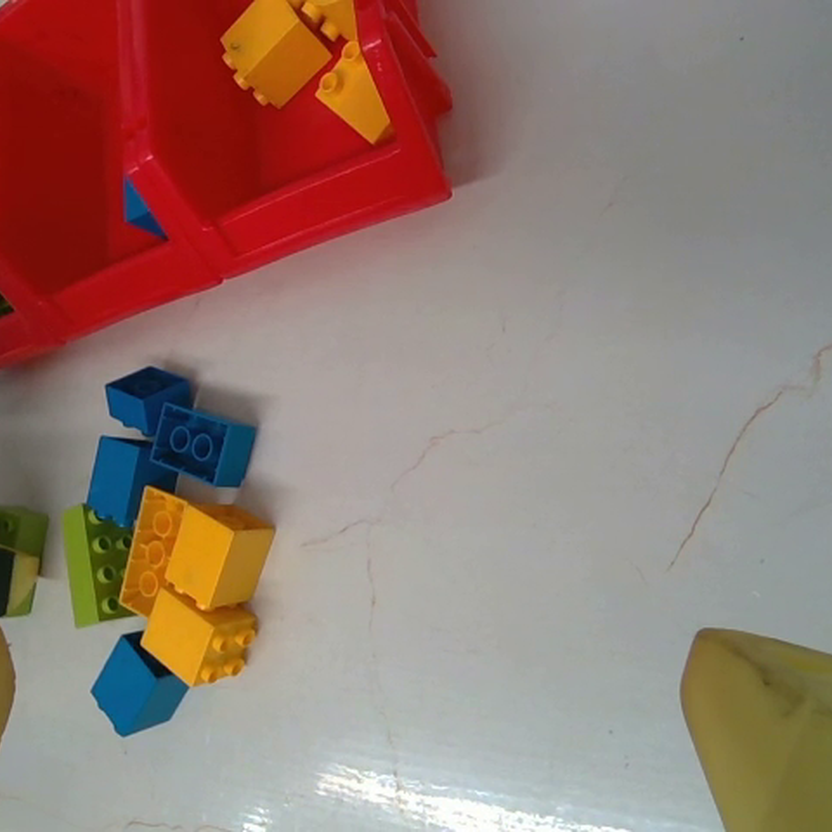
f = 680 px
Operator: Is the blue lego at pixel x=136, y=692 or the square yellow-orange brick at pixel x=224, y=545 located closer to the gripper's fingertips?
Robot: The square yellow-orange brick
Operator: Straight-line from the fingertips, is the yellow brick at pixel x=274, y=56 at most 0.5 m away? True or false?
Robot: True
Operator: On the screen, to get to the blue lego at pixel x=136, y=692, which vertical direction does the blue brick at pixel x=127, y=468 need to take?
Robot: Down
